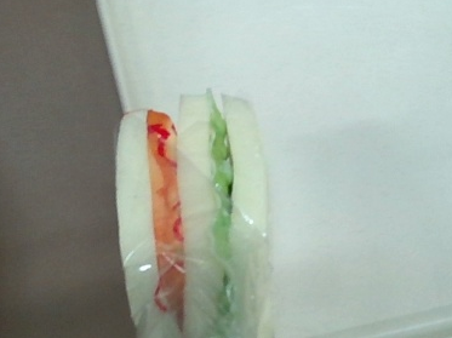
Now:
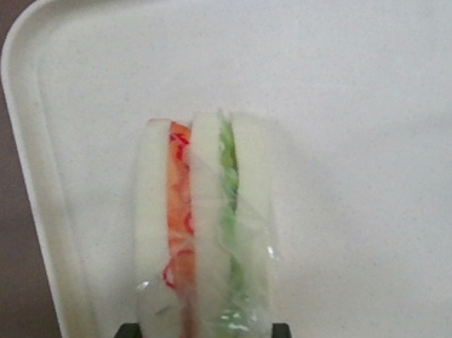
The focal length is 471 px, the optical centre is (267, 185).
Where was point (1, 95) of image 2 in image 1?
[94, 19]
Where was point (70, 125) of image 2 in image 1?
[149, 41]
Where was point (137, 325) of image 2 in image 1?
on the gripper
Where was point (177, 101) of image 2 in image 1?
[230, 21]
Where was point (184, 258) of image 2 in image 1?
moved
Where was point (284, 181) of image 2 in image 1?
[314, 82]
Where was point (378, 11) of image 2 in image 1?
out of view
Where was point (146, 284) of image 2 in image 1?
moved
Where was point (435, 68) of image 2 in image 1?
out of view
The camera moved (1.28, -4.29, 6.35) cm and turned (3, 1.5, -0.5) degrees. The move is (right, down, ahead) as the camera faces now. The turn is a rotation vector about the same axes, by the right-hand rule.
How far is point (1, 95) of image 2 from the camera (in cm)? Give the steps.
Match in image 1: (94, 19)
Lens distortion: small
Without the rotation = (94, 19) rotated by (-3, -1.5, 0.5) degrees = (84, 43)
Disparity in x = 84 - 1 = 83 px
Pixels from centre = 84 - 267 = -183 px
Depth = (focal length * move right - pixels from centre * move ahead) / disparity = (471 * 1.28 - (-183) * 6.35) / 83 = (602.88 - (-1162.05)) / 83 = 1764.93 / 83 = 21.3 cm
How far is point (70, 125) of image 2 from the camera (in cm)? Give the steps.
Match in image 1: (149, 41)
Lens distortion: small
Without the rotation = (149, 41) rotated by (-3, -1.5, 0.5) degrees = (139, 66)
Disparity in x = 139 - 70 = 69 px
Pixels from centre = 139 - 267 = -128 px
Depth = (focal length * move right - pixels from centre * move ahead) / disparity = (471 * 1.28 - (-128) * 6.35) / 69 = (602.88 - (-812.8)) / 69 = 1415.68 / 69 = 20.5 cm
